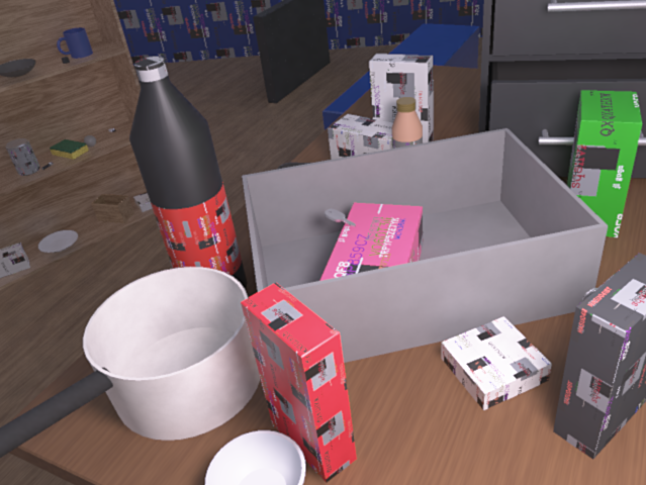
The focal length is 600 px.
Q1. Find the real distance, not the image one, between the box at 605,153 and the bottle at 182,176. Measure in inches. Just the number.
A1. 20.4

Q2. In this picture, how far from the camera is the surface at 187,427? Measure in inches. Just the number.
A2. 24.1

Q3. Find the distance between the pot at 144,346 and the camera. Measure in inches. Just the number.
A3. 28.6

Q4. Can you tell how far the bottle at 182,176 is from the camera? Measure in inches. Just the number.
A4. 26.3

